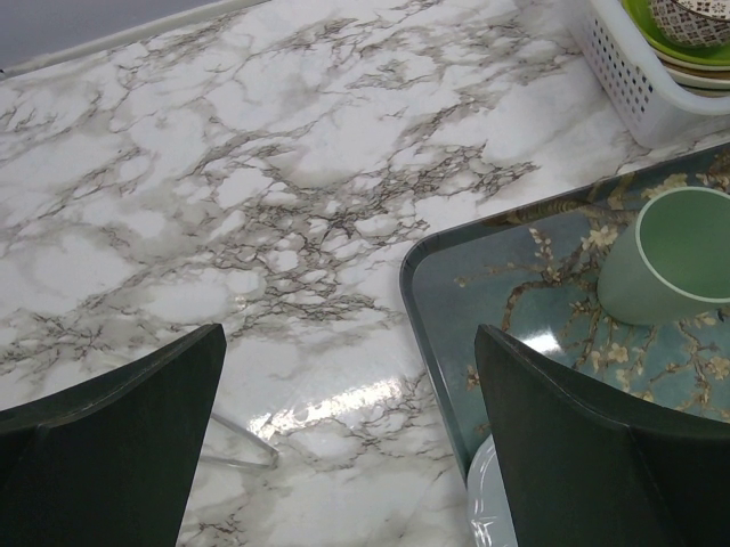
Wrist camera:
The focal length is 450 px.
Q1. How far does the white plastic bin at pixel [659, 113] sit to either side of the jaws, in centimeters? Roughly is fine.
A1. 24 cm right

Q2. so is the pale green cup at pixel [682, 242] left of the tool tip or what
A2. no

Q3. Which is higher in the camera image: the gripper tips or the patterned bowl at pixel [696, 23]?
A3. the patterned bowl at pixel [696, 23]

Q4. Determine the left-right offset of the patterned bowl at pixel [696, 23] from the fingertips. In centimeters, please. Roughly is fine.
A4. 25 cm right

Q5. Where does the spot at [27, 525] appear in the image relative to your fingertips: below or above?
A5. below

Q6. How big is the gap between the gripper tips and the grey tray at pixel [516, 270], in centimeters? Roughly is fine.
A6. about 28 cm

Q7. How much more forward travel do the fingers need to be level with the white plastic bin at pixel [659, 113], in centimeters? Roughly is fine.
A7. about 25 cm

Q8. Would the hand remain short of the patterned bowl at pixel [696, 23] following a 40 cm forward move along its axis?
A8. no

